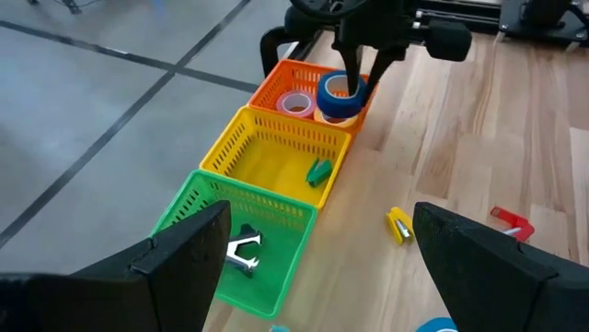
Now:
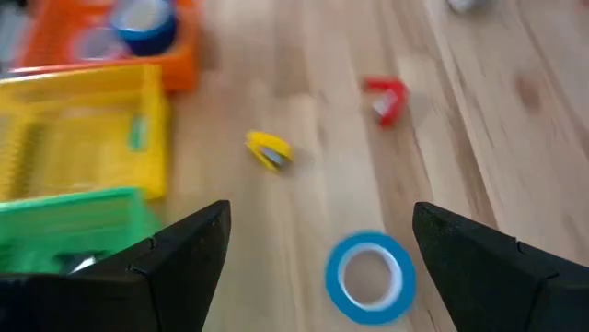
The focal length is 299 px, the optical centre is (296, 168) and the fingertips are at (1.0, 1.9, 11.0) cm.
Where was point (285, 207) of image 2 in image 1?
[397, 271]
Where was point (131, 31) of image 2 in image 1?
[332, 97]
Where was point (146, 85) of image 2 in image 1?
[343, 145]
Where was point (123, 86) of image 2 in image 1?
[320, 138]
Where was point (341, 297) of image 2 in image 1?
out of view
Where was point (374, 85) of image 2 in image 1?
[503, 216]
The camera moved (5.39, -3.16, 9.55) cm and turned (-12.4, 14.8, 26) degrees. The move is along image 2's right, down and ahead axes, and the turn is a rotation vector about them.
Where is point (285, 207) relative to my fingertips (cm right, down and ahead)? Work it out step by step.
In image 1: (397, 271)
Lens distortion: small
Corrected for the turn = (397, 271) rotated by (12.4, -14.8, -26) degrees = (334, 168)
Shift in x = 334 - 285 = 49 px
Pixels from centre = 334 - 296 = 38 px
Depth = (focal length * move right - pixels from centre * move ahead) / shift = (299 * 5.39 - 38 * 9.55) / 49 = (1611.61 - 362.9) / 49 = 1248.71 / 49 = 25.5 cm
Right of the camera = (x - centre x) * depth / focal length = (285 - 296) * 25.5 / 299 = -0.9 cm
Down from the camera = (y - centre y) * depth / focal length = (207 - 168) * 25.5 / 299 = 3.3 cm
Offset = (right, down, depth) - fingertips = (-0.9, 3.3, 25.5) - (1.0, 1.9, 11.0) = (-1.9, 1.4, 14.5) cm
Between the fingers? no
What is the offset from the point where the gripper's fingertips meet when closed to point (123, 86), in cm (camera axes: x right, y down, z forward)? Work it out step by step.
In image 1: (320, 138)
Lens distortion: small
Corrected for the turn = (320, 138) rotated by (12.4, -14.8, -26) degrees = (212, 81)
Shift in x = 212 - 123 = 89 px
Pixels from centre = 212 - 296 = -84 px
Depth = (focal length * move right - pixels from centre * move ahead) / shift = (299 * 5.39 - (-84) * 9.55) / 89 = (1611.61 - (-802.2)) / 89 = 2413.81 / 89 = 27.1 cm
Right of the camera = (x - centre x) * depth / focal length = (123 - 296) * 27.1 / 299 = -15.7 cm
Down from the camera = (y - centre y) * depth / focal length = (86 - 168) * 27.1 / 299 = -7.4 cm
Offset = (right, down, depth) - fingertips = (-15.7, -7.4, 27.1) - (1.0, 1.9, 11.0) = (-16.7, -9.3, 16.1) cm
Between the fingers? no
